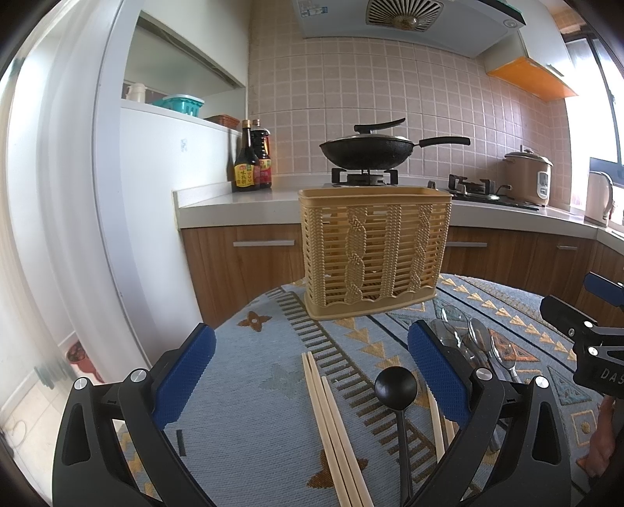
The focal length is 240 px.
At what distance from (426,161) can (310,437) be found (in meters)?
1.13

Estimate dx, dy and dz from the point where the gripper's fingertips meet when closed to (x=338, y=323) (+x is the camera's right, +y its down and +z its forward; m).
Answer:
(0.032, 0.042, 0.145)

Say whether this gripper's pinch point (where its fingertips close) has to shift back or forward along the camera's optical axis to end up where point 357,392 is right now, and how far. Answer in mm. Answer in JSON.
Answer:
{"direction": "forward", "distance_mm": 50}

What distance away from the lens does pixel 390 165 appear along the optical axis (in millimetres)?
684

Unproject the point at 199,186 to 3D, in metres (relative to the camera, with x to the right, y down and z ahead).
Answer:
(-0.319, -0.202, 0.604)

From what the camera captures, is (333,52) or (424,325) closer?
(424,325)

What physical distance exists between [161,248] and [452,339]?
0.56 metres

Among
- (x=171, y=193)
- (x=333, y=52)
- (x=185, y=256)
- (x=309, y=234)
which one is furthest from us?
(x=333, y=52)

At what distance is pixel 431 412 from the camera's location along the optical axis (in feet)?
0.48

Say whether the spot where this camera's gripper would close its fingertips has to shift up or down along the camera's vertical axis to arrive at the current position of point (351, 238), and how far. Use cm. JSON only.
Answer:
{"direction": "up", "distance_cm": 5.5}

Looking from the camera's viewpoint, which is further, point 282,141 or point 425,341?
point 282,141

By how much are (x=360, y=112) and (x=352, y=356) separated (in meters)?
1.02

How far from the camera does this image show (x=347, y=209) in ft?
0.76

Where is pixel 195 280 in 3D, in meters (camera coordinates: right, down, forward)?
(-0.311, 0.060, 0.587)

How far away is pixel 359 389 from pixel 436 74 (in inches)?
50.97

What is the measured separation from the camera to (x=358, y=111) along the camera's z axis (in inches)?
35.65

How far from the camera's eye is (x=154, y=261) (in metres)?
0.44

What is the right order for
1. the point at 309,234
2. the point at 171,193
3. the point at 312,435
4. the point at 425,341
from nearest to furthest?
the point at 425,341, the point at 312,435, the point at 309,234, the point at 171,193

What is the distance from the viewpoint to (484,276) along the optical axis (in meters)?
0.52

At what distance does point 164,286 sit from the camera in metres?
0.47

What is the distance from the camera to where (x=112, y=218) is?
303 mm

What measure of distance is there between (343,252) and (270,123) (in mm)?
952

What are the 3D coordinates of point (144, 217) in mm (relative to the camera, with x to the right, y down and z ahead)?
(-343, -83, 398)

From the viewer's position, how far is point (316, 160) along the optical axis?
1001 millimetres

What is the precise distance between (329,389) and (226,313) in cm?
49.6

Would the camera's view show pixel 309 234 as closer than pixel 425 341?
No

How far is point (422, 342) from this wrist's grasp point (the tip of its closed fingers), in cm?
6.2
